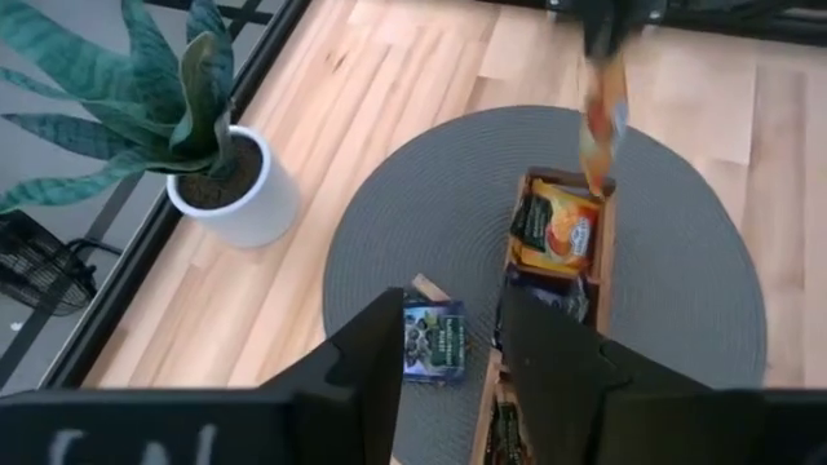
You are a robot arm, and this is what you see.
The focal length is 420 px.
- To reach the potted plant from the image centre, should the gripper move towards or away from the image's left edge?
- Towards.
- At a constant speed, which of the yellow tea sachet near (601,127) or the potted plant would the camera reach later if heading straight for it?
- The potted plant.
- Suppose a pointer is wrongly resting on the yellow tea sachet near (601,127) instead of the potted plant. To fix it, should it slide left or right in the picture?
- Left.
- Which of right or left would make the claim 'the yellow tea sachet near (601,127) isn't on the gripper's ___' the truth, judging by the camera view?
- Left.
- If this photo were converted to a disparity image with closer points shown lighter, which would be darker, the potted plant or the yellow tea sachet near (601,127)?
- The potted plant.
